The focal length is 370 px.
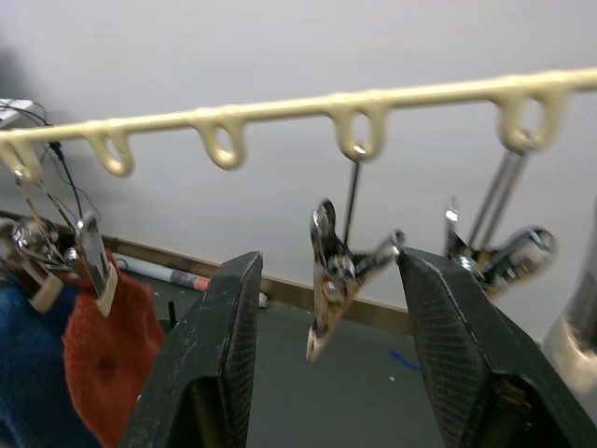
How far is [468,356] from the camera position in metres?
0.064

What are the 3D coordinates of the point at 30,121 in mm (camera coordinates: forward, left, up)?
(913, 683, 251)

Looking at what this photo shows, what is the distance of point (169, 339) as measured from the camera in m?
0.069

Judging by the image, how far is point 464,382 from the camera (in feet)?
0.216

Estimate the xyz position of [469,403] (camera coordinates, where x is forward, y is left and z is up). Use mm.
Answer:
(64, -30, -33)

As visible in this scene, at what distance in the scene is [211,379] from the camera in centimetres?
6.0

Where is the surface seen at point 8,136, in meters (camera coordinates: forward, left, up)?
(0.160, 0.129, 0.037)

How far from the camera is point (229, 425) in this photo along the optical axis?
0.209ft

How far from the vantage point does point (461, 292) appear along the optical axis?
0.074 meters

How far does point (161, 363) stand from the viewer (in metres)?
0.065

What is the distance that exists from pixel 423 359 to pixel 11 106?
3.689 feet

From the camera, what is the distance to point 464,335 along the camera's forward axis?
0.066 metres

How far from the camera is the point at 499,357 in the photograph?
6.1cm
